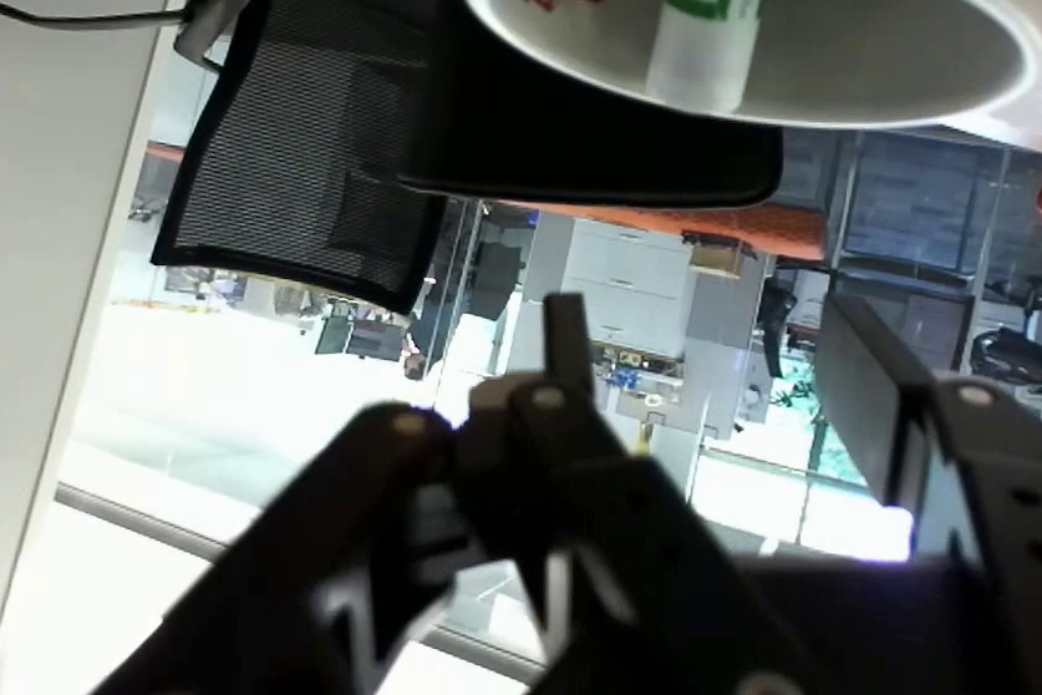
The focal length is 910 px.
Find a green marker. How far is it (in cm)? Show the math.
Location: (701, 64)
Endpoints: (662, 10), (757, 30)
Apparent size = √((757 - 662)² + (30 - 10)²) = 97 px
Real size ≈ 1.8 cm
Depth = focal length × real size / apparent size = 910 × 1.8 / 97 = 16.9 cm
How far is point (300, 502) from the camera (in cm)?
10.2
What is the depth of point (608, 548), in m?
0.09
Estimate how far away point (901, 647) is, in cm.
8.4
